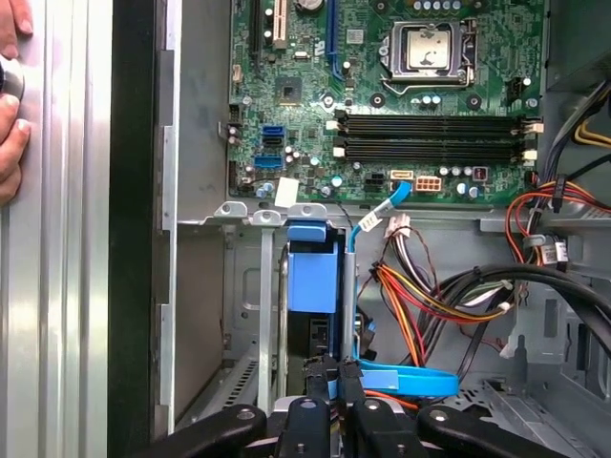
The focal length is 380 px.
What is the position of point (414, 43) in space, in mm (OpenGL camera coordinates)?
(87, 151, -297)

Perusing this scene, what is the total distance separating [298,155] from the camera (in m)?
0.30

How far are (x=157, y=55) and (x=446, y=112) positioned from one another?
8.92 inches

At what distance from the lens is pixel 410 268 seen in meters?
0.29

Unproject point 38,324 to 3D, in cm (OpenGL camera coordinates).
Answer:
(-25.0, -8.6, -35.1)

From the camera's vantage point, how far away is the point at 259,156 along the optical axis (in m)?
0.31

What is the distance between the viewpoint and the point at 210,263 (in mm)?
293

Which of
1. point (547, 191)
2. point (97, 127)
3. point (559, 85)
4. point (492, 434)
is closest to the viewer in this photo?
point (492, 434)

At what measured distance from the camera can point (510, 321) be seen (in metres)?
0.31

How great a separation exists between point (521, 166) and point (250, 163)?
21.8 centimetres

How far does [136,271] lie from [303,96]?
0.21 m

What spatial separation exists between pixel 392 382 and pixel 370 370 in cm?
1.0

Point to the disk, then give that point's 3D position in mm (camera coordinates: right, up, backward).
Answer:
(312, 287), at (3, -24, -170)

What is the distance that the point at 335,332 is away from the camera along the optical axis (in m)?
0.18

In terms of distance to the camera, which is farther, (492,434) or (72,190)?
(72,190)

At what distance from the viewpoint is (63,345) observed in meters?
0.35

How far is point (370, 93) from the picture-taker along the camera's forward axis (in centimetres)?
30.5

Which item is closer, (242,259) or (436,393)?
(436,393)
